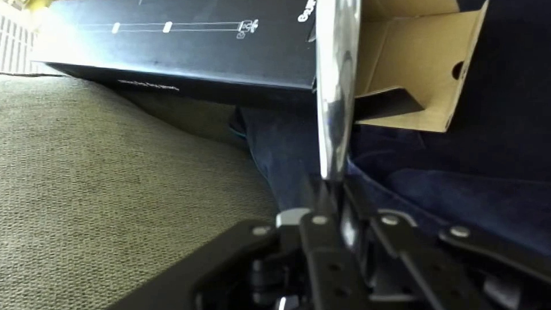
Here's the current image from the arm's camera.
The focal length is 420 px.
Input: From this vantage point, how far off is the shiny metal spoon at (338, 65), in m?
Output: approximately 0.152 metres
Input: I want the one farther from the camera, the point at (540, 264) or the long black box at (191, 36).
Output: the long black box at (191, 36)
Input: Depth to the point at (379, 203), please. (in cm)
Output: approximately 24.8 centimetres
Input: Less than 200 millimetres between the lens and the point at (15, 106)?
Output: no
